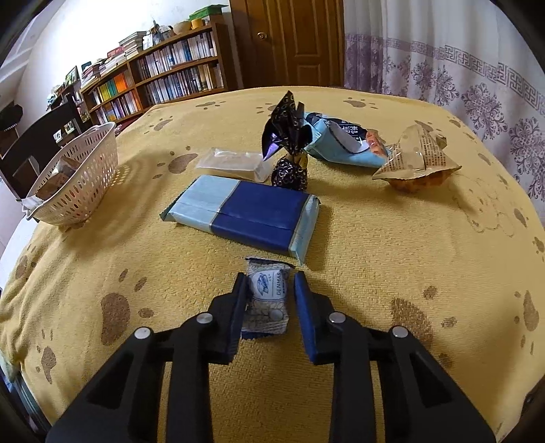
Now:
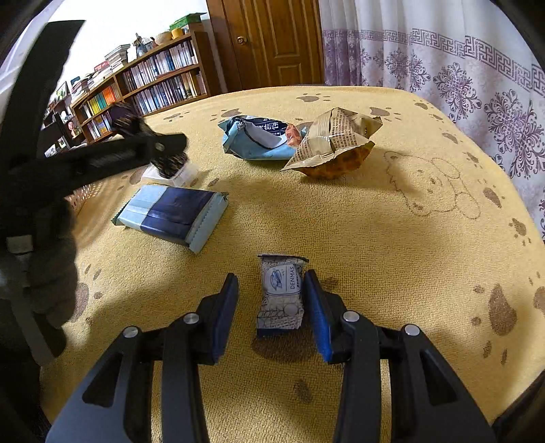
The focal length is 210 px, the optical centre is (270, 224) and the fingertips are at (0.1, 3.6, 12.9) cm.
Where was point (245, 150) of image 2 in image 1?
[330, 151]
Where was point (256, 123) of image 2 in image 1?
[339, 125]
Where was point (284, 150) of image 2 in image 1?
[372, 157]
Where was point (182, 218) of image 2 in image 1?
[278, 222]
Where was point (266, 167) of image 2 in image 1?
[346, 171]
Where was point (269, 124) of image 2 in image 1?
[348, 127]
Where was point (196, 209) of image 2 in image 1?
[294, 212]
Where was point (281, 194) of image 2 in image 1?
[372, 202]
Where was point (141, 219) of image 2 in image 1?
[211, 217]
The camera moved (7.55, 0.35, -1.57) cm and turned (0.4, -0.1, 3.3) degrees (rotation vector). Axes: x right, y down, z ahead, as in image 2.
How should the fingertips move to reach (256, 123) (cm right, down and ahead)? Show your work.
In image 1: (339, 125)
Lens distortion: too large to triangulate
Depth ≈ 20.6 cm
Right of the camera ≈ -1.5 cm
Down from the camera ≈ -10.7 cm
From the fingertips = (right, down, depth) - fingertips = (-1.5, -10.7, 20.6) - (0.1, 3.6, 12.9) = (-1.6, -14.3, 7.7) cm
Would closing now pinch that exact spot? no
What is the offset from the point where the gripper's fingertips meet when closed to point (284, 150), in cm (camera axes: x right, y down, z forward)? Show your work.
In image 1: (372, 157)
Lens distortion: too large to triangulate
Depth ≈ 18.6 cm
Right of the camera ≈ 1.3 cm
Down from the camera ≈ -6.9 cm
From the fingertips = (right, down, depth) - fingertips = (1.3, -6.9, 18.6) - (0.1, 3.6, 12.9) = (1.2, -10.5, 5.7) cm
Would closing now pinch that exact spot? no
